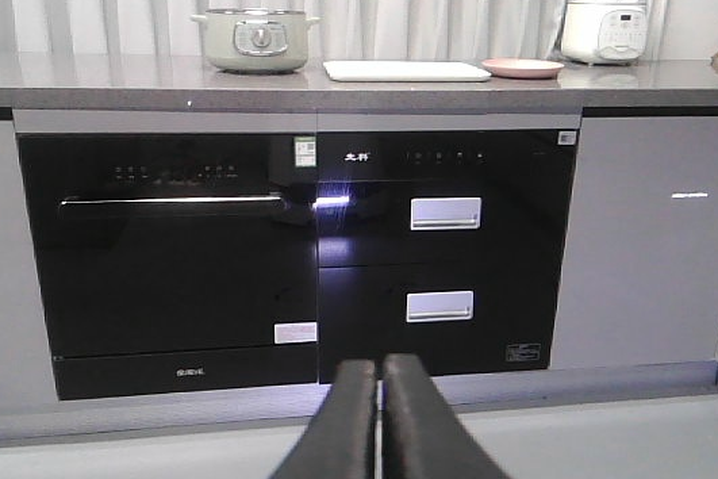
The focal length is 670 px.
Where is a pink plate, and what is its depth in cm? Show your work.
Location: (507, 66)
Edge pixels: (486, 68), (561, 68)
Size in the image = 561 − 486 = 75 px
Real size ≈ 17.9 cm
Depth = focal length × real size / size in the image = 670 × 17.9 / 75 = 159.9 cm
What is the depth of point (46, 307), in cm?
144.6
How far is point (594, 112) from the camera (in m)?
1.492
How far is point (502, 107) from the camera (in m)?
1.448
